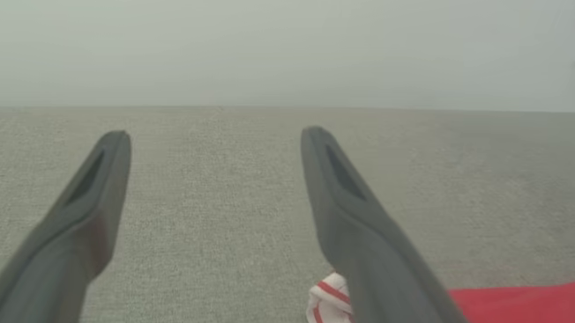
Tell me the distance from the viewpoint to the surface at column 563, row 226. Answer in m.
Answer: Estimated at 0.372 m.
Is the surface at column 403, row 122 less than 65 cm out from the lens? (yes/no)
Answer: yes
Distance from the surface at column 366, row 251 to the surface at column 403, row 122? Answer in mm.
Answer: Close to 451 mm.
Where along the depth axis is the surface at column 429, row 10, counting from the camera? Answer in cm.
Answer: Roughly 68.9 cm.
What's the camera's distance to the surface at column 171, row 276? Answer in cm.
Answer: Depth: 26.4 cm.
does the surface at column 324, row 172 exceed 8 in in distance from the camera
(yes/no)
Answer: no
